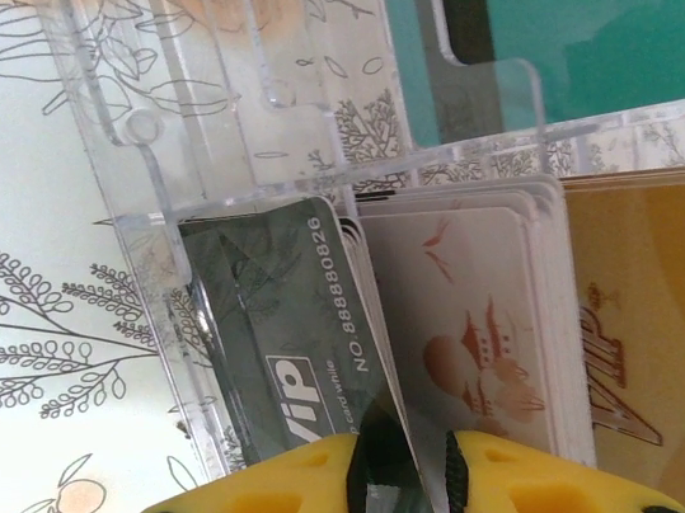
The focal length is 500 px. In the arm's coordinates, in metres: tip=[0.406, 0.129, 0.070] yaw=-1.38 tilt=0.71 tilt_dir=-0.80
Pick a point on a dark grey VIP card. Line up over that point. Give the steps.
Dark grey VIP card: at (277, 330)
Where the gripper would land: (407, 455)
Error right in the image ≈ -0.018 m
Error up in the image ≈ 0.024 m
Image right, in the arm's axes = (cos(yaw), sin(yaw)) = (cos(-1.38), sin(-1.38)) = (0.190, -0.982)
Image up, in the arm's axes = (-sin(yaw), cos(yaw)) = (0.982, 0.190)
Move = error right × image right + error up × image up = -0.018 × (0.190, -0.982) + 0.024 × (0.982, 0.190) = (0.020, 0.022) m
New position = tip + move = (0.406, 0.129) + (0.020, 0.022) = (0.426, 0.151) m
Distance to move = √(0.020² + 0.022²) = 0.030 m
Lined up before the move (within 0.02 m)? 0.030 ≥ 0.02, so no
